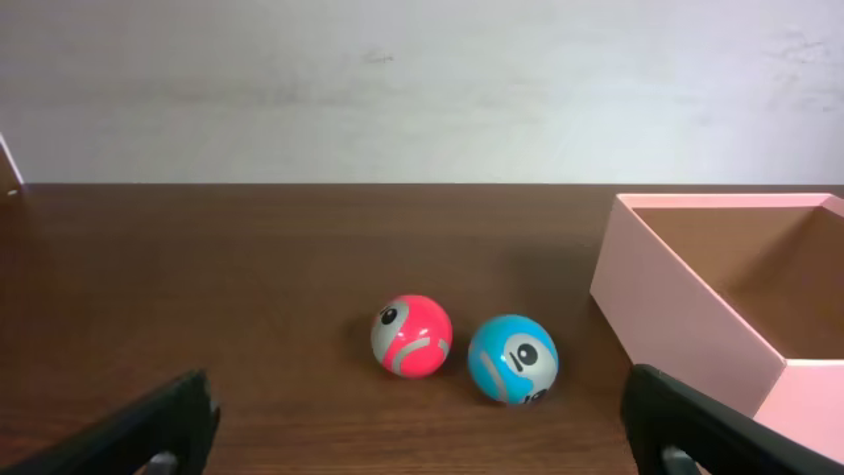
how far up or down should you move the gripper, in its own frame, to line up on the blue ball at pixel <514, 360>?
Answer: 11.3 centimeters down.
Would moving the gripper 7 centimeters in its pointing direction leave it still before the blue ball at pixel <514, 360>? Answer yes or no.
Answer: Yes.
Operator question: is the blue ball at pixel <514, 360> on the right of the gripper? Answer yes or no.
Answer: Yes.
